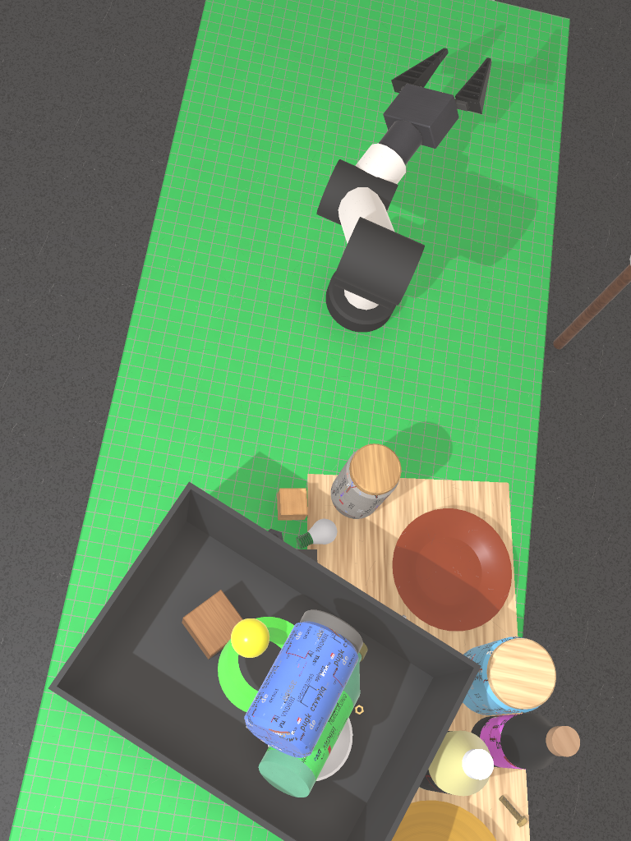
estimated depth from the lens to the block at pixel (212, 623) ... 1.148 meters
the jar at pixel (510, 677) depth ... 1.101 meters
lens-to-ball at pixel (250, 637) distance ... 1.058 meters
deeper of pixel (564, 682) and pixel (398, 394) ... Pixel (564, 682)
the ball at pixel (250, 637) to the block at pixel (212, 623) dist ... 0.104 meters
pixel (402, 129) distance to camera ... 1.241 meters
